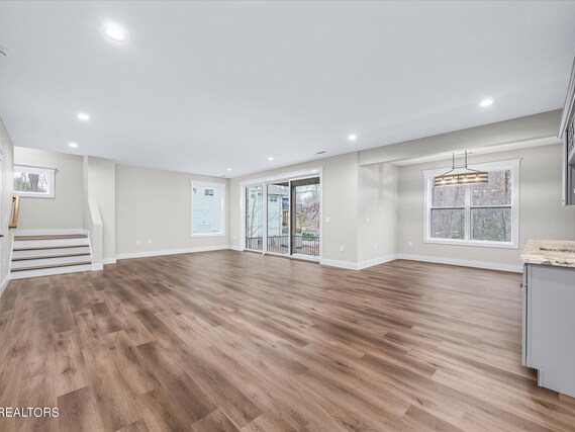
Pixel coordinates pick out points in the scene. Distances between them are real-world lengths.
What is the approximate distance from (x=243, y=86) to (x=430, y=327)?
333 centimetres

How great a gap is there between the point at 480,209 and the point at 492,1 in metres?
5.45

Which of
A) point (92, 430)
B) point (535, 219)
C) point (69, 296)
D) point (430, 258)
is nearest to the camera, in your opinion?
point (92, 430)

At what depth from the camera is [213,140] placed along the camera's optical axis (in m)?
4.96

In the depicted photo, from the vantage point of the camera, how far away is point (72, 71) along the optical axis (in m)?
2.64

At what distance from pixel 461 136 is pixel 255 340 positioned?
441 centimetres

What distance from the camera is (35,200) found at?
6330mm

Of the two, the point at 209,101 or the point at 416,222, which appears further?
the point at 416,222

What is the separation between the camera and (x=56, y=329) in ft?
9.25

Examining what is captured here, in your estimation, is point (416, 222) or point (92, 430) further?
point (416, 222)

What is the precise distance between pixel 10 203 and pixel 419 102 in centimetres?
737

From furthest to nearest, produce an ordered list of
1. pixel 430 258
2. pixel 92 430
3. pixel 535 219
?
1. pixel 430 258
2. pixel 535 219
3. pixel 92 430

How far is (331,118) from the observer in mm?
3915

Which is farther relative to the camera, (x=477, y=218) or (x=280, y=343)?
(x=477, y=218)

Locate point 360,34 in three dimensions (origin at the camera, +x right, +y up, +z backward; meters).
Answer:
(0.59, 1.46, -2.12)

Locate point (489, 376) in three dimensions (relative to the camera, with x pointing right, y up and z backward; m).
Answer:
(1.51, -1.20, -1.95)

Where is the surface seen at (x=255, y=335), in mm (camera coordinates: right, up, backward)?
(-322, -1192, -2640)

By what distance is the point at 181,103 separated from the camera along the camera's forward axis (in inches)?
134

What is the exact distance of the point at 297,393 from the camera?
1775 millimetres

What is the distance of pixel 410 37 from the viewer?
2150 mm

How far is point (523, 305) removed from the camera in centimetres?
196

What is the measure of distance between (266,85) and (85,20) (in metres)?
1.59

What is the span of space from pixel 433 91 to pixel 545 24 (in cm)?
110
